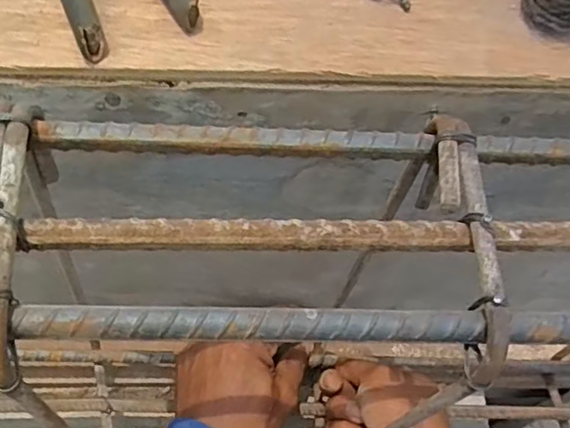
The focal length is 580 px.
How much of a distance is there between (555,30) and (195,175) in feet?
0.644

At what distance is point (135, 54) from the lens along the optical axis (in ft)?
0.923

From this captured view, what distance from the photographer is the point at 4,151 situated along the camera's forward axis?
0.208 m

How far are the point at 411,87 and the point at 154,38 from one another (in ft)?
0.410

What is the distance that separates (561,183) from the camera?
0.381 meters

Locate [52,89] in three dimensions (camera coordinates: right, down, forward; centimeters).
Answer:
(-11.1, -5.8, 27.9)

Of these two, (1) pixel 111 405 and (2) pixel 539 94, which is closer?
(2) pixel 539 94

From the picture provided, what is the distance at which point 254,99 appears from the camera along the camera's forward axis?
0.297 meters

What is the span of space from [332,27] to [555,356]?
37.1 cm

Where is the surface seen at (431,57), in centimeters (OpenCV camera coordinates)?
(6.8, -7.2, 30.1)

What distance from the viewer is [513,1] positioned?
0.330 m

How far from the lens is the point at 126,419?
1.539 ft

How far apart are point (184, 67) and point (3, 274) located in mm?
138

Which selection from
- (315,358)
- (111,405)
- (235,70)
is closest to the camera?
(235,70)

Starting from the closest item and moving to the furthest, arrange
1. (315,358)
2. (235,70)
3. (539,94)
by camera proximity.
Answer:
(235,70) < (539,94) < (315,358)

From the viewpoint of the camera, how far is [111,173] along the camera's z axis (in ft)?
1.102

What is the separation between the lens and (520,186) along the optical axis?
0.378 m

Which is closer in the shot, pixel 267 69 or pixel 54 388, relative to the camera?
pixel 267 69

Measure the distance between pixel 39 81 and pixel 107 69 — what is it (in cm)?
3.3

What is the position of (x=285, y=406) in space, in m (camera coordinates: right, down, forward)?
(-0.001, 0.138, 0.404)

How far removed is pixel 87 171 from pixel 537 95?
0.782 feet

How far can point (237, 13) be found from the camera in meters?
0.304
